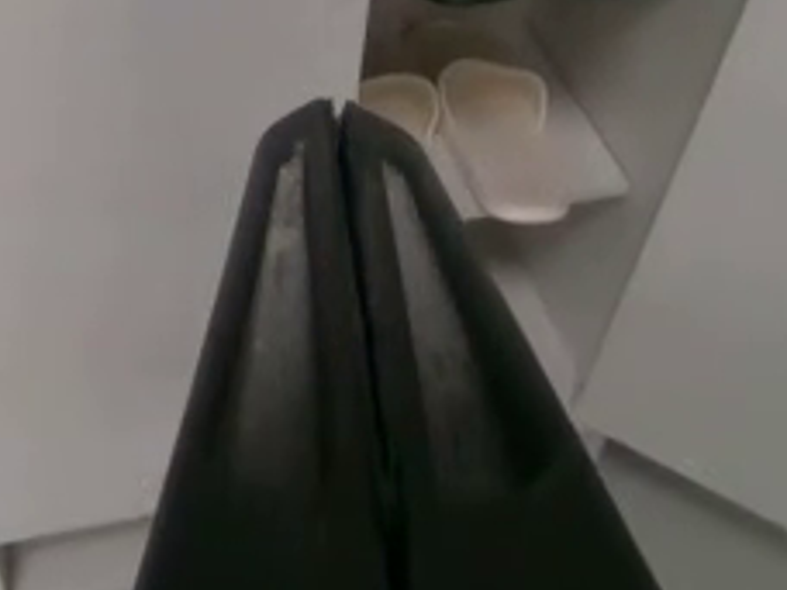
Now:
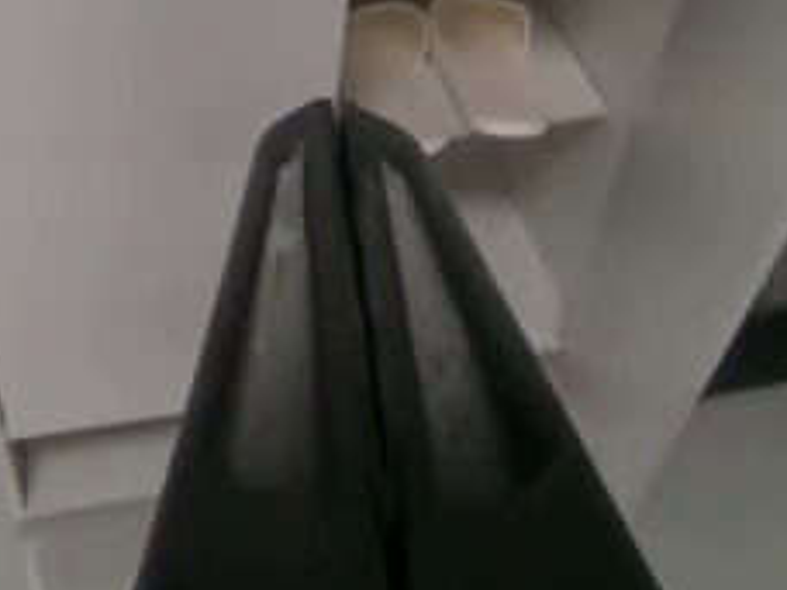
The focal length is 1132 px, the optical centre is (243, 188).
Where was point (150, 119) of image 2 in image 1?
[138, 226]
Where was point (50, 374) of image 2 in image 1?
[33, 481]
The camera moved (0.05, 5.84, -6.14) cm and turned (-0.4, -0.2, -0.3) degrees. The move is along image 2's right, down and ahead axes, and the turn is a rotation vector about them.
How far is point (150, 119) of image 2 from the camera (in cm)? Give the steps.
Match in image 1: (138, 226)
Lens distortion: small
Without the rotation = (138, 226) rotated by (0.4, 0.2, 0.3) degrees = (142, 218)
Shift in y = 218 - 119 = 99 px
Pixels from centre = 218 - 188 = 30 px
Depth = (focal length × move down - pixels from centre × move ahead) / shift = (1132 × 5.84 - 30 × (-6.14)) / 99 = (6610.88 - (-184.2)) / 99 = 6795.08 / 99 = 68.6 cm
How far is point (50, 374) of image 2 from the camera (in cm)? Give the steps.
Match in image 1: (33, 481)
Lens distortion: small
Without the rotation = (33, 481) rotated by (0.4, 0.2, 0.3) degrees = (36, 471)
Shift in y = 471 - 374 = 97 px
Pixels from centre = 471 - 188 = 283 px
Depth = (focal length × move down - pixels from centre × move ahead) / shift = (1132 × 5.84 - 283 × (-6.14)) / 97 = (6610.88 - (-1737.62)) / 97 = 8348.5 / 97 = 86.1 cm
